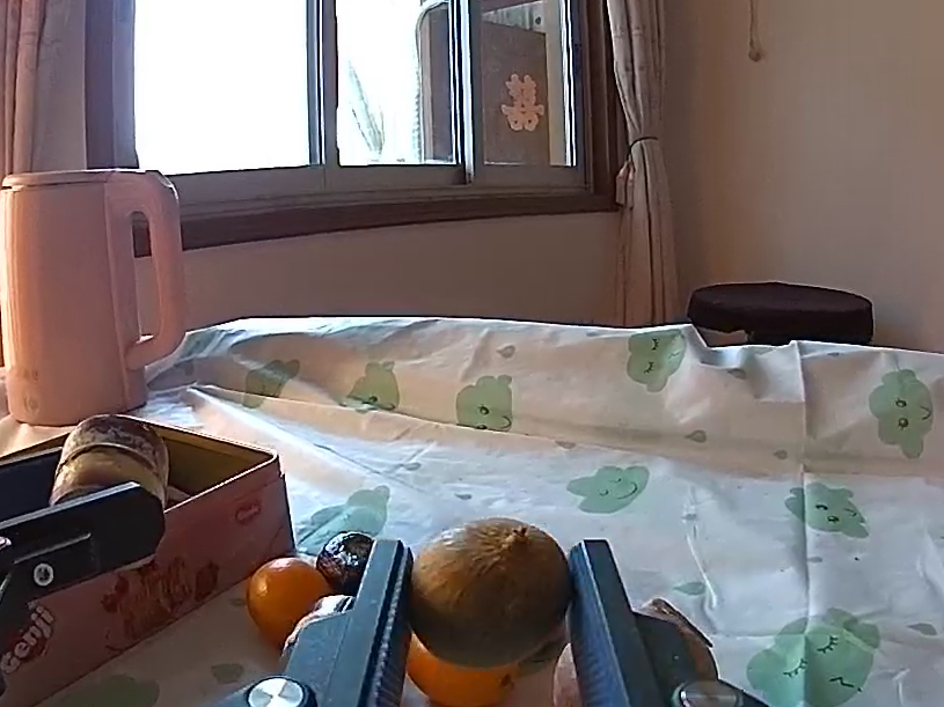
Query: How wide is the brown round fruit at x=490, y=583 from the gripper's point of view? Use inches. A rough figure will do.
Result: 1 inch
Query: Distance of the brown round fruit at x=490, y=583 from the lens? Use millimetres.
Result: 104 millimetres
